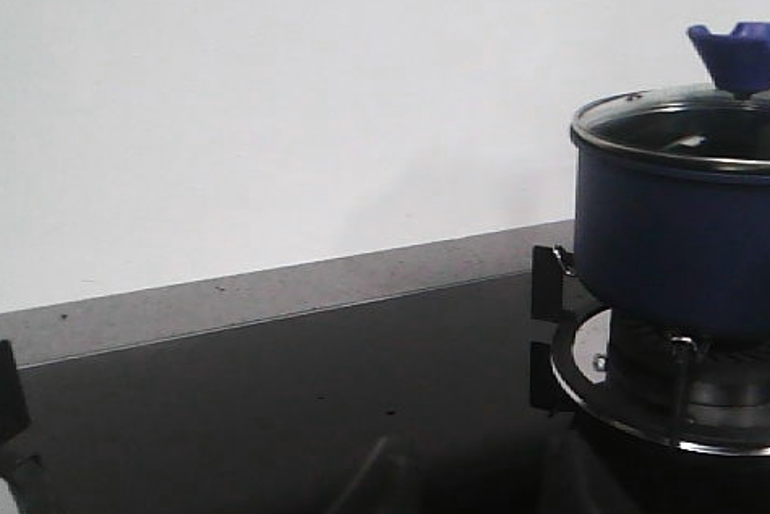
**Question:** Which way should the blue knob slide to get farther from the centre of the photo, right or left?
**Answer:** right

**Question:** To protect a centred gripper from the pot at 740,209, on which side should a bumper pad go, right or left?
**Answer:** right

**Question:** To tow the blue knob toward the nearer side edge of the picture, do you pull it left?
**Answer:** no

